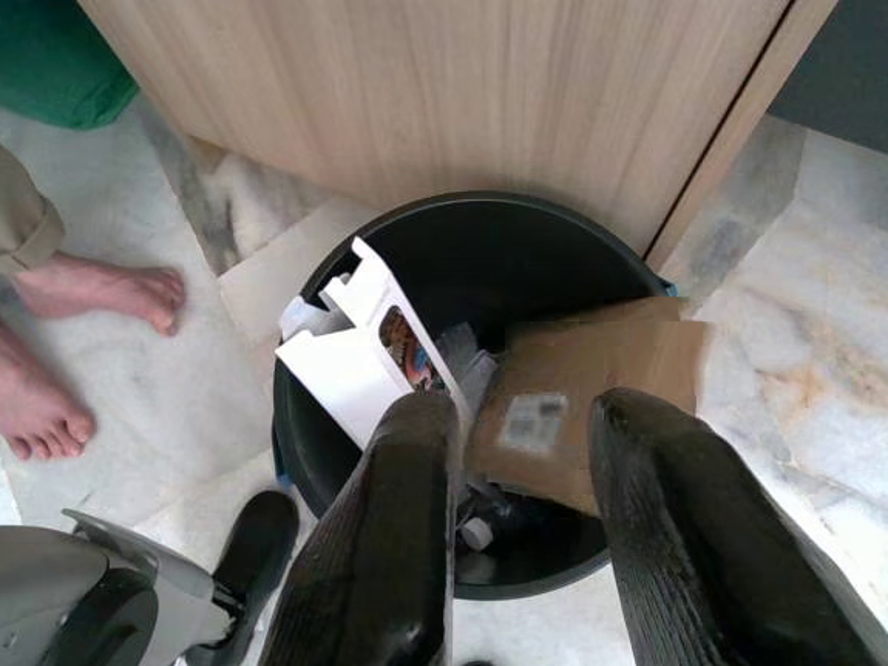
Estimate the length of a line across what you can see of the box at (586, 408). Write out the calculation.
Real size ≈ 16.1 cm
Edge pixels: (557, 502), (619, 305)
Size in pixels = √((619 - 557)² + (502 - 305)²) = 207 px
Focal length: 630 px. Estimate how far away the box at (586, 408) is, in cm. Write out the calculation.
Distance = focal length · real size / size in pixels = 630 · 16.1 / 207 = 49.0 cm
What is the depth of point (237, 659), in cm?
64.7
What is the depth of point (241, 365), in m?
0.764
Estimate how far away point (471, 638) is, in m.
0.661
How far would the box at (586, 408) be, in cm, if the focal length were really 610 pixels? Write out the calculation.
Distance = focal length · real size / size in pixels = 610 · 16.1 / 207 = 47.4 cm
